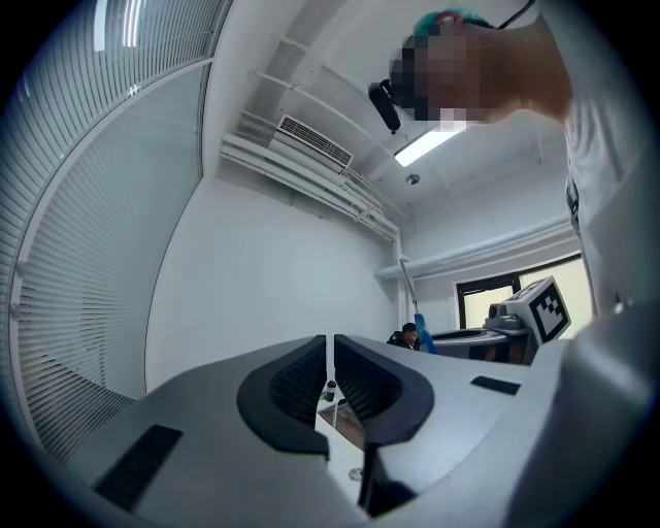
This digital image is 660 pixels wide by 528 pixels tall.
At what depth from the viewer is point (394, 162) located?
1837mm

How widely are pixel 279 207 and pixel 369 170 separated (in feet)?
4.532

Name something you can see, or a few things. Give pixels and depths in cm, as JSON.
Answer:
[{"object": "strip light", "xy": [430, 145], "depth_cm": 120.2}]

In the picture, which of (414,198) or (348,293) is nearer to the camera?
(348,293)

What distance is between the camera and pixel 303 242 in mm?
1977

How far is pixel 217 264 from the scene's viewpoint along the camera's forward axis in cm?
132.8

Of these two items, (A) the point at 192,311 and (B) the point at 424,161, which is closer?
(A) the point at 192,311

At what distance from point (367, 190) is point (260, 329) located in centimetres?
235.2

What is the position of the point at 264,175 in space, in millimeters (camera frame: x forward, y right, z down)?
(1881, -902, -1190)

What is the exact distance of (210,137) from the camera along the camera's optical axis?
905 mm

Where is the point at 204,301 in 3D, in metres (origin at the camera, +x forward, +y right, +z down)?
(1.177, -1.149, 0.359)

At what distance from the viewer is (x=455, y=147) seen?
1.489m

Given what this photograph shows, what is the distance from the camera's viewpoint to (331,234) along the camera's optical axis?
227.8 centimetres

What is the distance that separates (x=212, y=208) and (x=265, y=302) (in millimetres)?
1173

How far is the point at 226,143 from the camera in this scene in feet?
3.992

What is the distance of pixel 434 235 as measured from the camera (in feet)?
7.183

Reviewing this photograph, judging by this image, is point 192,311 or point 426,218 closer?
point 192,311

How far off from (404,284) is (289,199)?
7.241 ft
